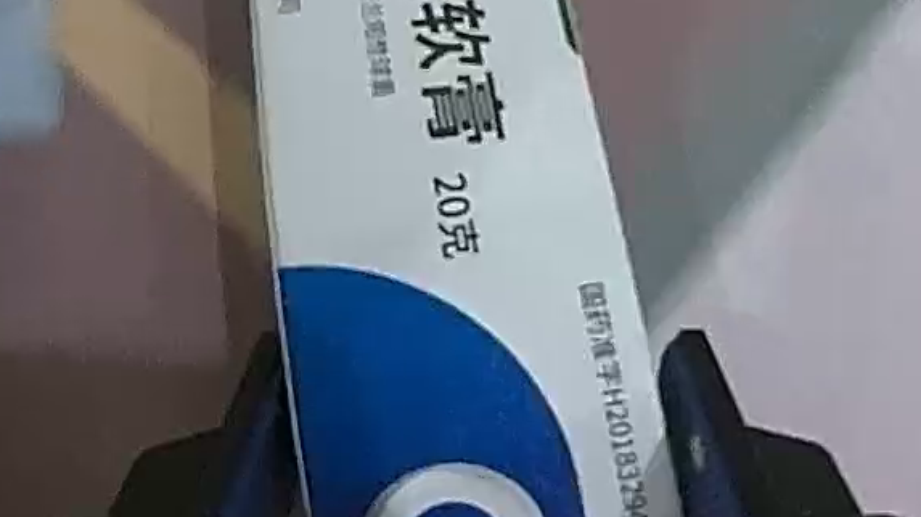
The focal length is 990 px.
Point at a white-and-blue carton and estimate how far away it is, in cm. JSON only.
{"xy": [466, 344], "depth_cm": 10.5}
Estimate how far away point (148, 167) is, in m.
0.136
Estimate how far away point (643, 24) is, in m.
0.149
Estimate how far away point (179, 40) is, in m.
0.144
